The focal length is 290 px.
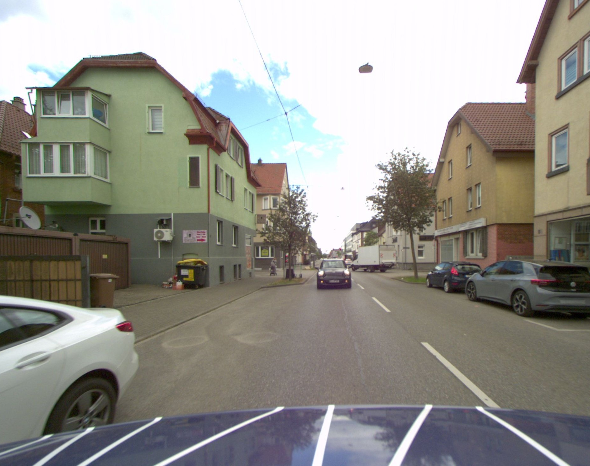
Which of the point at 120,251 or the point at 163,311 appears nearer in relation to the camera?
the point at 163,311

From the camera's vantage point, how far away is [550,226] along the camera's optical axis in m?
11.1

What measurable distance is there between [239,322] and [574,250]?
1331 centimetres

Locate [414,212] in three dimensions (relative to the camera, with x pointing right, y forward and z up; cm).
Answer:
(842, 1945, 142)

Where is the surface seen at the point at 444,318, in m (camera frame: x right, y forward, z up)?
(4.12, 7.25, -2.32)

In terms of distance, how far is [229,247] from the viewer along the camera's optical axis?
62.5ft

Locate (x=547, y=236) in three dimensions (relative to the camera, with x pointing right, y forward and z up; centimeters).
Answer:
(1092, 1116, -12)

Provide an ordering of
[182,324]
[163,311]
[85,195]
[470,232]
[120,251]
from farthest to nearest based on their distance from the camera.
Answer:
[470,232] > [85,195] > [120,251] > [163,311] > [182,324]

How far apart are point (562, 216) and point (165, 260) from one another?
60.5 feet

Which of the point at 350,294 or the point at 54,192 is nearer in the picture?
the point at 350,294

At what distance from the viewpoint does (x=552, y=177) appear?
11.1m

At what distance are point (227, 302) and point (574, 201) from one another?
13990mm

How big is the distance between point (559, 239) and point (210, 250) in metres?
16.5

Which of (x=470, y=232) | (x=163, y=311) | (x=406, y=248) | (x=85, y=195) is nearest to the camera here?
(x=163, y=311)

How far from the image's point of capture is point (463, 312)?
802 cm

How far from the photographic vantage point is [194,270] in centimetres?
1466

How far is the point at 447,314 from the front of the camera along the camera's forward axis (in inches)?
305

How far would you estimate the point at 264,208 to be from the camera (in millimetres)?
38378

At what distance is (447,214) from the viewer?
2188 cm

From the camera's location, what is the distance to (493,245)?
15339 millimetres

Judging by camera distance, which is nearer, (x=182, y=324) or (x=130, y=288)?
(x=182, y=324)

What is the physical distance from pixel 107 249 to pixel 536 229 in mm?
18987

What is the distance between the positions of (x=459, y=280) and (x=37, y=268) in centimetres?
1424
